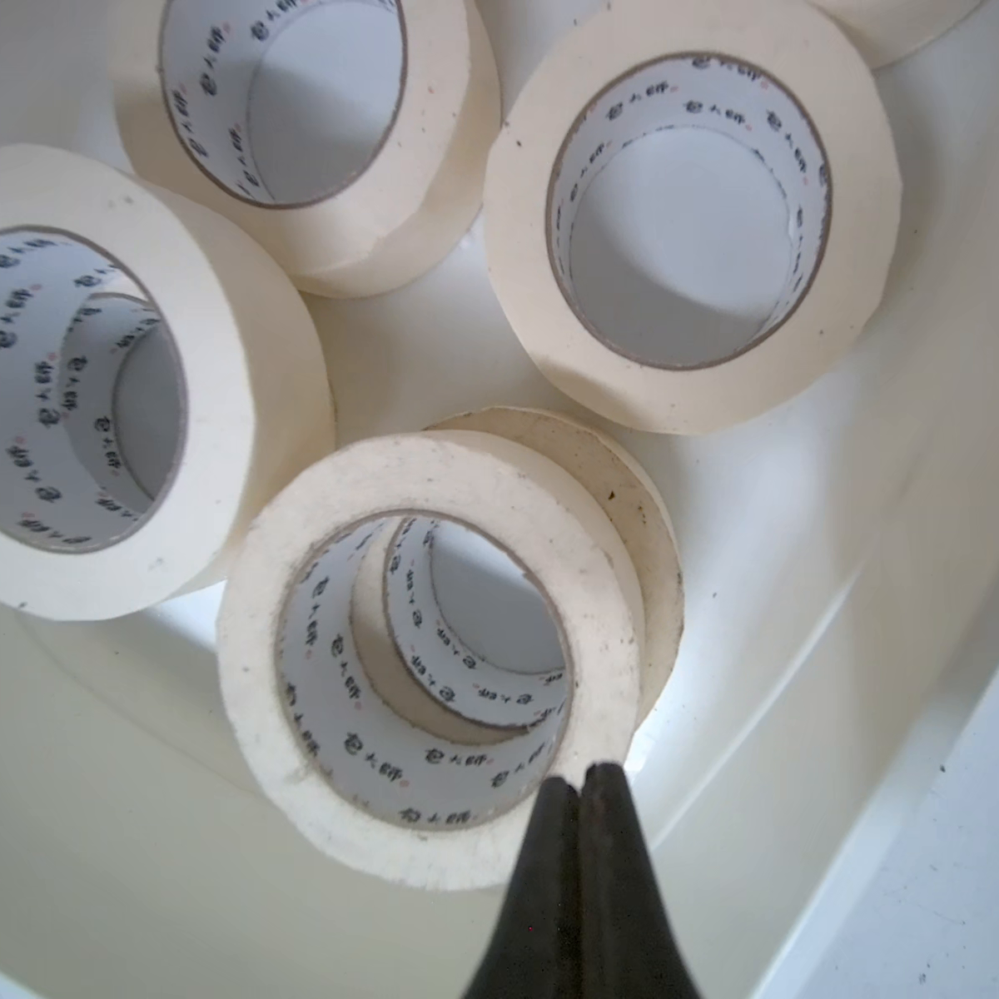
[request] In photo terms, if a rope tied to the cream masking-tape roll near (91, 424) is pulled rightwards, does the cream masking-tape roll move toward the centre or away from the centre?
[reply] toward the centre
[request] If a printed copy of the photo were rotated by 180 degrees once, where would the cream masking-tape roll be, left or right?
[reply] right
